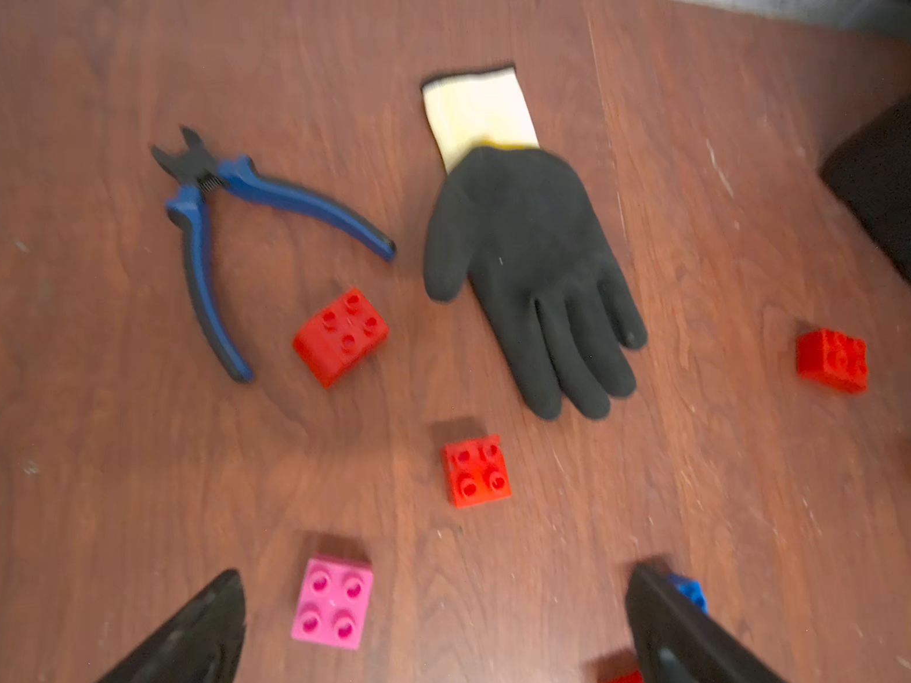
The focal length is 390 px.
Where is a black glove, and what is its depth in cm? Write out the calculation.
Position in the image: (514, 230)
Edge pixels: (448, 175), (635, 381)
Apparent size = sqrt((635 - 448)**2 + (381 - 175)**2) = 278 px
Real size ~ 16.6 cm
Depth = focal length * real size / apparent size = 390 * 16.6 / 278 = 23.3 cm
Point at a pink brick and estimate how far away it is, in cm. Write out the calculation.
Position in the image: (337, 584)
Edge pixels: (300, 595), (366, 609)
Apparent size = sqrt((366 - 300)**2 + (609 - 595)**2) = 67 px
Real size ~ 3.2 cm
Depth = focal length * real size / apparent size = 390 * 3.2 / 67 = 18.6 cm
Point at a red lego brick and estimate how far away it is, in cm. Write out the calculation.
Position in the image: (344, 332)
Edge pixels: (306, 364), (373, 307)
Apparent size = sqrt((373 - 306)**2 + (364 - 307)**2) = 88 px
Real size ~ 4.8 cm
Depth = focal length * real size / apparent size = 390 * 4.8 / 88 = 21.3 cm
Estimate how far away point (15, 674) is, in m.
0.178
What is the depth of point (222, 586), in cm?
8.5
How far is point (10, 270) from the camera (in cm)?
21.7
